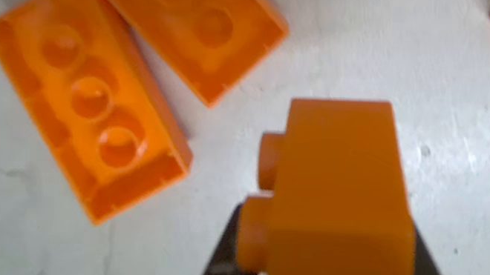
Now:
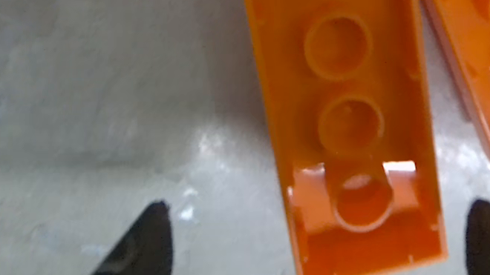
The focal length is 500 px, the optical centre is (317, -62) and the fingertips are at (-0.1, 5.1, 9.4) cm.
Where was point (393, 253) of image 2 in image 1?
[150, 180]
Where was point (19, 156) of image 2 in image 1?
out of view
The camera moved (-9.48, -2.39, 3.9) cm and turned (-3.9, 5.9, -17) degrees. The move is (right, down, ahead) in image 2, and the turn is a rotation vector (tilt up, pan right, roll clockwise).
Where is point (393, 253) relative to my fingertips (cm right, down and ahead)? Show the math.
Same point in image 1: (150, 180)
Lens distortion: small
With the camera's turn undone = (150, 180) rotated by (3.9, -5.9, 17) degrees = (36, 83)
Shift in x = 36 - 393 = -357 px
Pixels from centre = 36 - 317 = -281 px
Depth = (focal length * move right - pixels from centre * move ahead) / shift = (500 * (-9.48) - (-281) * 3.9) / (-357) = (-4740 - (-1095.9)) / (-357) = -3644.1 / (-357) = 10.2 cm
Right of the camera: about 1.6 cm
Down from the camera: about 6.1 cm
Offset = (right, down, depth) - fingertips = (1.6, 6.1, 10.2) - (-0.1, 5.1, 9.4) = (1.7, 1.0, 0.8) cm
Would the fingertips close on that exact spot? maybe
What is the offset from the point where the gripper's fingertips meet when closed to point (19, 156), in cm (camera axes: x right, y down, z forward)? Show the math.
Same point in image 1: out of view, so can't triangulate
Depth: about 10.5 cm
Right of the camera: about -6.2 cm
Down from the camera: about 4.3 cm
Offset = (right, down, depth) - fingertips = (-6.2, 4.3, 10.5) - (-0.1, 5.1, 9.4) = (-6.1, -0.8, 1.1) cm
Would the fingertips close on that exact spot? no
